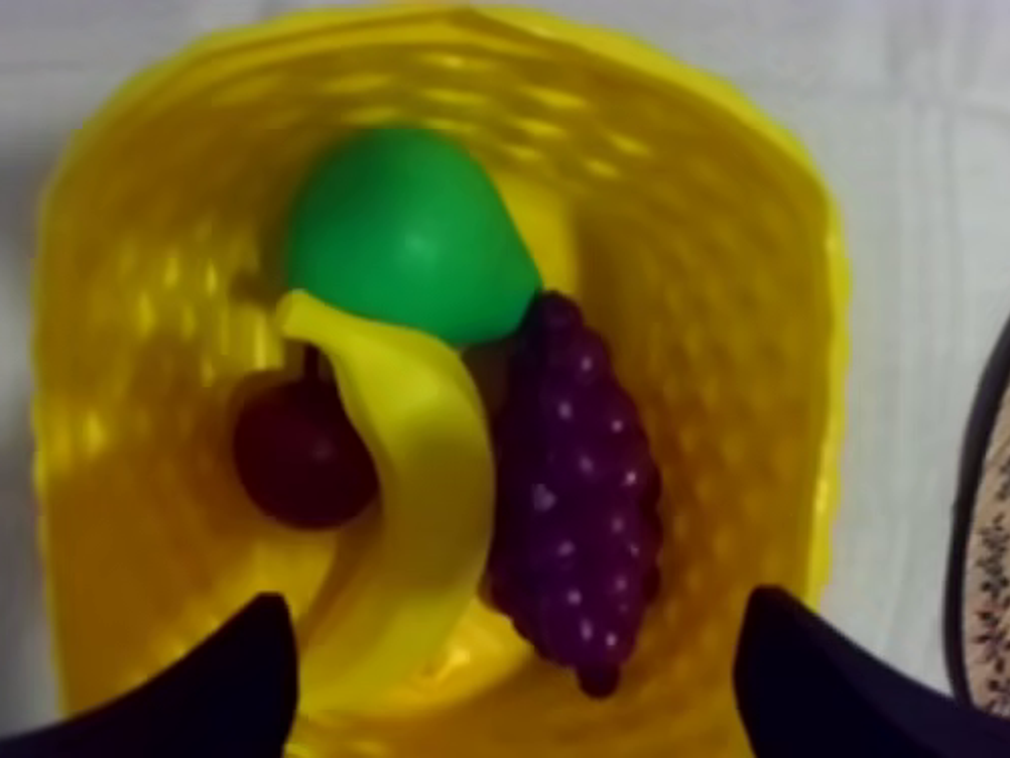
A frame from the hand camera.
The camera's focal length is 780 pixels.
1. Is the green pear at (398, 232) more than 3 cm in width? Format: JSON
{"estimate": true}
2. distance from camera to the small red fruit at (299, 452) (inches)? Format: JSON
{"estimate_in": 9.2}
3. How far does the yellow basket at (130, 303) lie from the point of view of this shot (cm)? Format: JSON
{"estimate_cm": 19.7}
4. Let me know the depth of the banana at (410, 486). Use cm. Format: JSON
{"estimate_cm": 22.8}
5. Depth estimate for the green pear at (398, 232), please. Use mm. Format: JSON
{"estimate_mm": 211}
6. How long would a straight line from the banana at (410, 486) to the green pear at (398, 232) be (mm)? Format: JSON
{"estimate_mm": 74}
